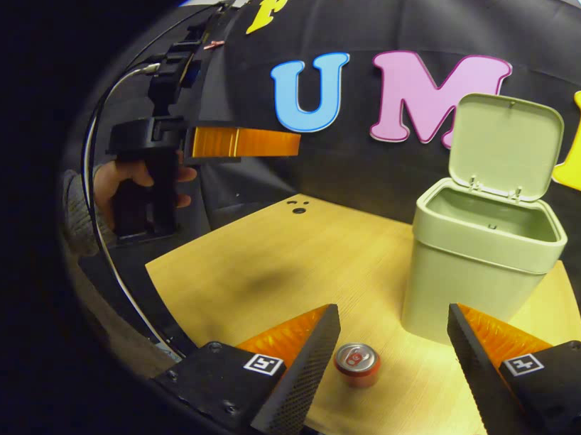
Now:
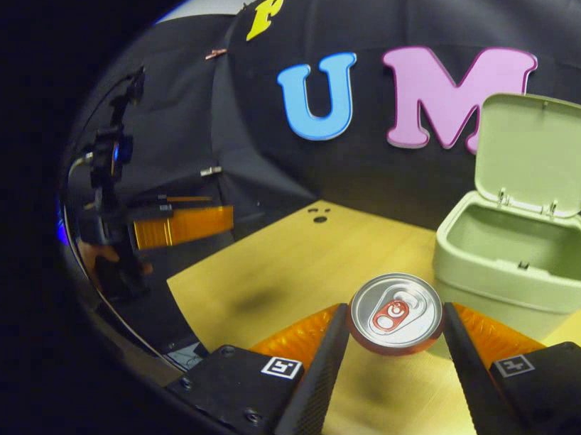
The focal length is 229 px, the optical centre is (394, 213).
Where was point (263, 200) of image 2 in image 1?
[243, 191]
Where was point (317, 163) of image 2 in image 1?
[300, 156]
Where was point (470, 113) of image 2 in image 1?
[448, 113]
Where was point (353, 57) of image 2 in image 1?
[346, 57]
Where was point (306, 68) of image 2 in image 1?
[300, 64]
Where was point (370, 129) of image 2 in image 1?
[355, 124]
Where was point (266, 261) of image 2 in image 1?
[246, 247]
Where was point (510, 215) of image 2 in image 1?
[480, 198]
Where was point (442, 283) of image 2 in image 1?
[421, 245]
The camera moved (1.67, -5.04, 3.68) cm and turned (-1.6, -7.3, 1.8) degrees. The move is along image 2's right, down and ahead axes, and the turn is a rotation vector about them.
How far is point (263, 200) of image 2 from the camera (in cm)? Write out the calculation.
In image 1: (243, 191)
Lens distortion: too large to triangulate
Depth ≈ 91.2 cm
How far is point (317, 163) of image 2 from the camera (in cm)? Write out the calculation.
In image 1: (300, 156)
Lens distortion: too large to triangulate
Depth ≈ 76.9 cm
